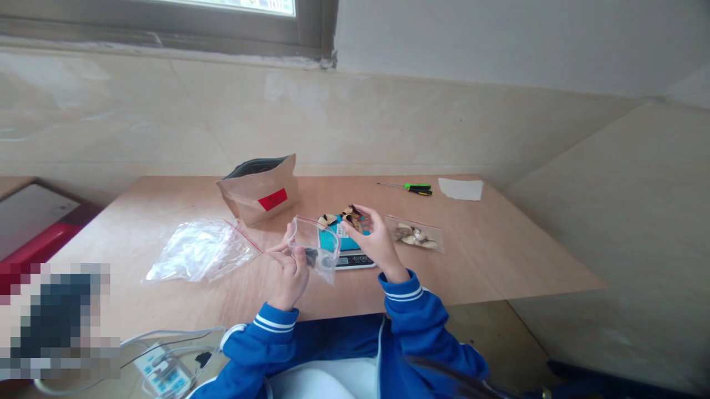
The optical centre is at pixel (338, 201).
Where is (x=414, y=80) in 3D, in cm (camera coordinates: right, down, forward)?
(17.0, -35.8, 39.5)

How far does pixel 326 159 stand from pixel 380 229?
0.39 m

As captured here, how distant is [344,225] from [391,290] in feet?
0.47

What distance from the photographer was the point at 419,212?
551 mm

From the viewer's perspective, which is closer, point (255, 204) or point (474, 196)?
point (255, 204)

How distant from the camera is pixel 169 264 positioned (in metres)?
0.35

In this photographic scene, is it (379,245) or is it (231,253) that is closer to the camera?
(379,245)

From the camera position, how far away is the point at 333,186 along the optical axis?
0.62m

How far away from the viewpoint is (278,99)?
0.41 m

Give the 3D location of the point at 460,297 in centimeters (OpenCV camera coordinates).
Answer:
(26.5, 28.1, 38.7)

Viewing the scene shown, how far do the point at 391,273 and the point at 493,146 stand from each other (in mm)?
679

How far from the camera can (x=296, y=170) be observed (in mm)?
588

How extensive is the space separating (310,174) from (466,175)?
63.7 cm

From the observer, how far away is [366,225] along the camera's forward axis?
13.58 inches

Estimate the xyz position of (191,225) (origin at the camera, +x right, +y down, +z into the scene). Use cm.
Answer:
(-36.1, 8.0, 43.4)

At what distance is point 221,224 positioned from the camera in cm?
45.0

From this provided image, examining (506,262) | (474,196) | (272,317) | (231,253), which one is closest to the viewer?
(272,317)

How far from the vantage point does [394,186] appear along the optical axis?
0.63 metres

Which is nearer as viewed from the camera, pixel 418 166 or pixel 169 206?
pixel 169 206

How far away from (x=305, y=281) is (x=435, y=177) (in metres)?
0.68

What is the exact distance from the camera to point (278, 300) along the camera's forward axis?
0.896 ft

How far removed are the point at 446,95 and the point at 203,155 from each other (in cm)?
67.2

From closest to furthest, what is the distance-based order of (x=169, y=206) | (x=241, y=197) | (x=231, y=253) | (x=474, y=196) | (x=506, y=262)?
(x=241, y=197), (x=231, y=253), (x=506, y=262), (x=169, y=206), (x=474, y=196)
